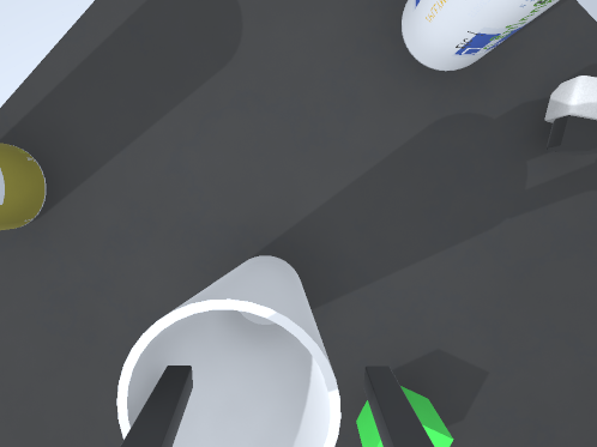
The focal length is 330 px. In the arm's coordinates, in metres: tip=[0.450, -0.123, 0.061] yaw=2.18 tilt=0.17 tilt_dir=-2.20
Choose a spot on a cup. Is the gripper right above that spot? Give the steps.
Cup: at (241, 391)
Where the gripper would land: (287, 298)
Error right in the picture ~ -0.018 m
Error up in the picture ~ -0.023 m
Picture right, in the arm's axes = (cos(yaw), sin(yaw)) = (cos(2.18), sin(2.18)) = (-0.572, 0.820)
Picture up, in the arm's axes = (-sin(yaw), cos(yaw)) = (-0.820, -0.572)
Move = error right * picture right + error up * picture up = -0.018 * (-0.572, 0.820) + (-0.023) * (-0.820, -0.572) = (0.029, -0.002) m
Target = tip + move = (0.450, -0.123) + (0.029, -0.002) = (0.479, -0.125) m
Distance to move = sqrt(0.029**2 + (-0.002)**2) = 0.029 m
Lined up (within 0.02 m)? 0.029 >= 0.02, so no
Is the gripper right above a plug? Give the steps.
Plug: at (582, 114)
Where the gripper would land: (287, 298)
Error right in the picture ~ 0.153 m
Error up in the picture ~ 0.107 m
Picture right, in the arm's axes = (cos(yaw), sin(yaw)) = (cos(2.18), sin(2.18)) = (-0.572, 0.820)
Picture up, in the arm's axes = (-sin(yaw), cos(yaw)) = (-0.820, -0.572)
Move = error right * picture right + error up * picture up = 0.153 * (-0.572, 0.820) + 0.107 * (-0.820, -0.572) = (-0.175, 0.064) m
Target = tip + move = (0.450, -0.123) + (-0.175, 0.064) = (0.275, -0.059) m
Distance to move = sqrt((-0.175)**2 + 0.064**2) = 0.186 m
Lined up (within 0.02 m)? 0.186 >= 0.02, so no
